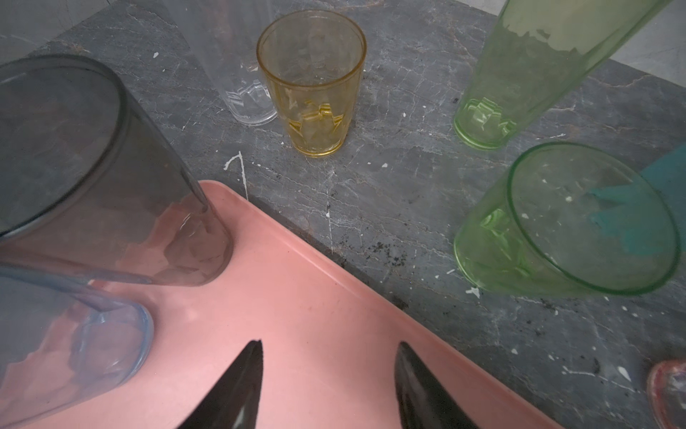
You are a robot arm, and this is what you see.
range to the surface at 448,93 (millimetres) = 284
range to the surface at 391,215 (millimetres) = 227
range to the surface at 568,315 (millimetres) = 192
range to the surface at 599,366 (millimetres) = 179
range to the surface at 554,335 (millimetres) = 187
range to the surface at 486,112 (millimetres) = 220
